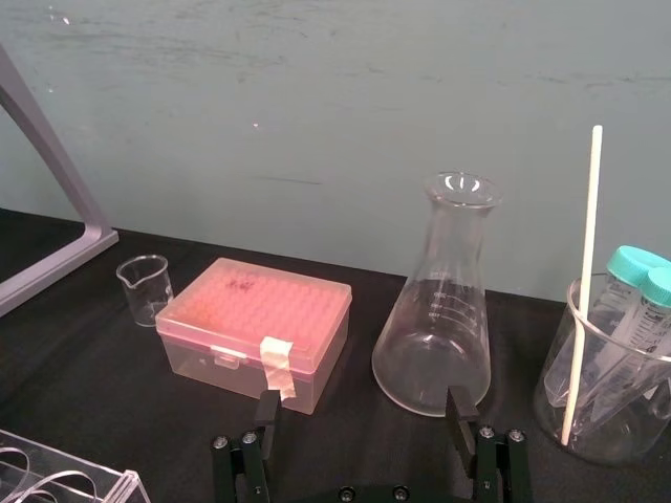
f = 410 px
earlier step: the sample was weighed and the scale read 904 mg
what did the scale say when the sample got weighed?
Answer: 904 mg
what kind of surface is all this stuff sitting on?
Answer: a black tabletop
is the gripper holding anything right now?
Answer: no, nothing between the jaws
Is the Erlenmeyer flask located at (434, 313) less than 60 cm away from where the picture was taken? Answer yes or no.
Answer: yes
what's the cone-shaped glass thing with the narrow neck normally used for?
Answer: it's used for holding, mixing or heating liquids.
